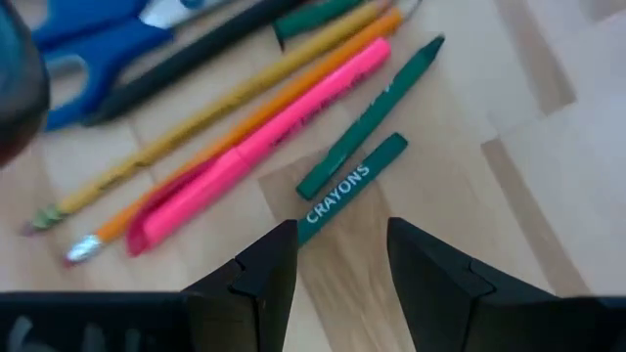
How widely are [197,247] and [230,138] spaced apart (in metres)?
0.049

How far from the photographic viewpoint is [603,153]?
0.126 meters

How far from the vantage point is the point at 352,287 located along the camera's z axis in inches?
5.14

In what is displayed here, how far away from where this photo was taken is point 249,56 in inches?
5.52

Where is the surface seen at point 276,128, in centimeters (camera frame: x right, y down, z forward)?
(-1.6, -2.1, 13.0)

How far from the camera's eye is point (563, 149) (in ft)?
0.418

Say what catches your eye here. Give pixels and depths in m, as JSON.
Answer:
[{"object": "blue-handled scissors", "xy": [93, 59], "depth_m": 0.137}, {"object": "orange pencil", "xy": [248, 123], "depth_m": 0.134}, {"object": "longer green crayon", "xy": [370, 115], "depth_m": 0.129}, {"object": "yellow pencil", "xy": [211, 111], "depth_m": 0.136}, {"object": "bright pink marker", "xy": [260, 147], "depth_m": 0.130}]

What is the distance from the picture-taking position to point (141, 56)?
141 mm

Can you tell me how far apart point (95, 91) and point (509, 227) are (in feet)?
0.604

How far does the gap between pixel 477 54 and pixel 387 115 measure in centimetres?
4.6

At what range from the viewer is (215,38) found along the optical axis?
5.35 inches

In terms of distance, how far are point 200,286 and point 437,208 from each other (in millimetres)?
100

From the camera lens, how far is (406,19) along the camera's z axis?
13.4cm

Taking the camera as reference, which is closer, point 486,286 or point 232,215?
point 486,286

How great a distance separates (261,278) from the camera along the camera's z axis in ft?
0.213

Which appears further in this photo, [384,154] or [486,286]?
[384,154]

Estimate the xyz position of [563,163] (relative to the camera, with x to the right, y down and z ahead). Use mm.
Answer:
(101, -6, 127)
